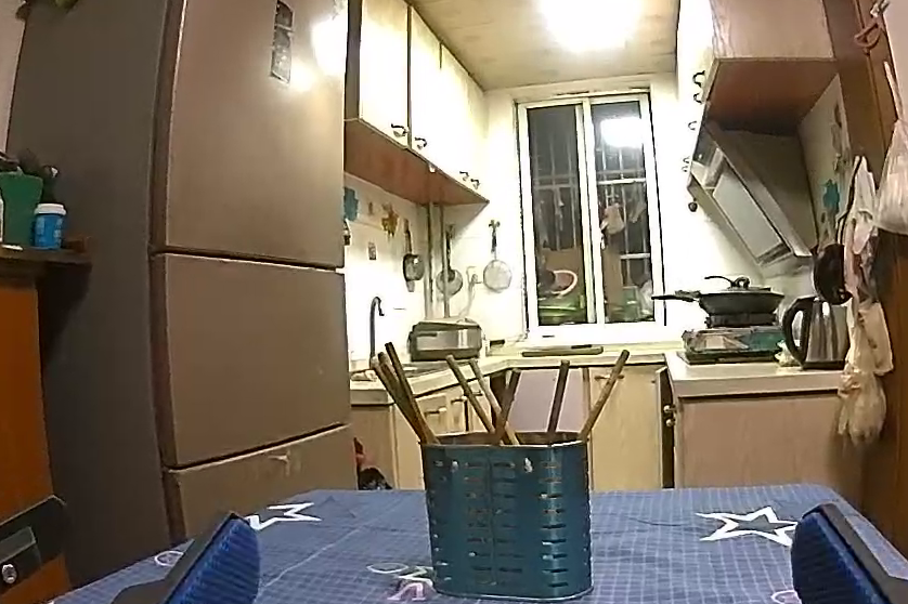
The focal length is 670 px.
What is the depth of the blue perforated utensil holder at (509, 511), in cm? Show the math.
Actual size ≈ 14.1 cm
Edges: (429, 520), (589, 516)
Size in pixels = √((589 − 429)² + (520 − 516)²) = 160 px
Depth = focal length × actual size ÷ size in pixels = 670 × 14.1 ÷ 160 = 59.0 cm
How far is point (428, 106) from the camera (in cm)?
278.3
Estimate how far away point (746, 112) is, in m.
2.193
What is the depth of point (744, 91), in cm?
196.9
